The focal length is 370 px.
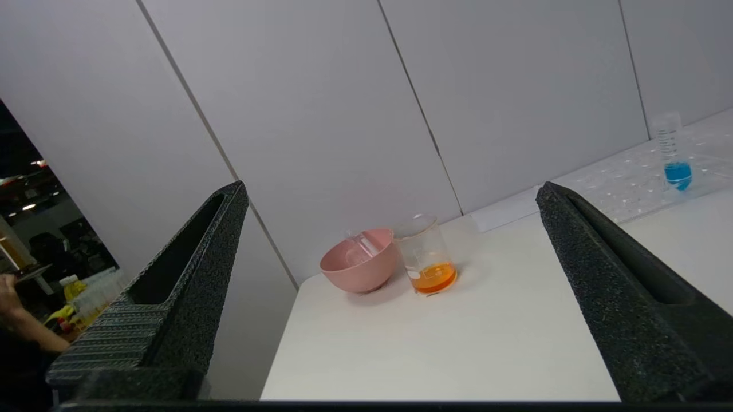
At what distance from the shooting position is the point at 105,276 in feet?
4.070

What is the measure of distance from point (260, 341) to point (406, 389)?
62.6 centimetres

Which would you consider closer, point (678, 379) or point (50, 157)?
point (678, 379)

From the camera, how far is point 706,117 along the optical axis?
0.720 meters

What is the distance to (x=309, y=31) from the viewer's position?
0.678 meters

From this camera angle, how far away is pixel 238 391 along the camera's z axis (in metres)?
1.037

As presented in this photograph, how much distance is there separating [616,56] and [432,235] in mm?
516

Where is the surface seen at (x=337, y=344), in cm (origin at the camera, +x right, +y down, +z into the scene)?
(-3.9, 21.3, 55.6)

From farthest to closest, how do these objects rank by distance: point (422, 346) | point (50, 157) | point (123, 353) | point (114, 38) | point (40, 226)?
point (40, 226) > point (50, 157) > point (114, 38) > point (422, 346) > point (123, 353)

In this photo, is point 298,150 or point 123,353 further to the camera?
point 298,150

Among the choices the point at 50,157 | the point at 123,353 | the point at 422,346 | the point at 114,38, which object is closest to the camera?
the point at 123,353

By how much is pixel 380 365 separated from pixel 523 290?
210mm

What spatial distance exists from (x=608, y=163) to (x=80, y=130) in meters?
1.026

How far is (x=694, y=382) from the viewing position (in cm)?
6.2

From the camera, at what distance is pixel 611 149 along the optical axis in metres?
0.748

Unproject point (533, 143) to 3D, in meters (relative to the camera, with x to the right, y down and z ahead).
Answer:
(0.347, -0.121, 0.749)

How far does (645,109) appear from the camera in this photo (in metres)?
0.720

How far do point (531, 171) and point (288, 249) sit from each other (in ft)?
1.791

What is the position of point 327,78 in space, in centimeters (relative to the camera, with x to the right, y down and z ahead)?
(-6.8, -23.9, 70.5)

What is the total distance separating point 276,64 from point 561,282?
23.52 inches

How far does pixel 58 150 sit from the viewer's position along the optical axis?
74.8 cm

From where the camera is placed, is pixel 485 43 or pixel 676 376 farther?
pixel 485 43

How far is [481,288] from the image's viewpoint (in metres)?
0.525
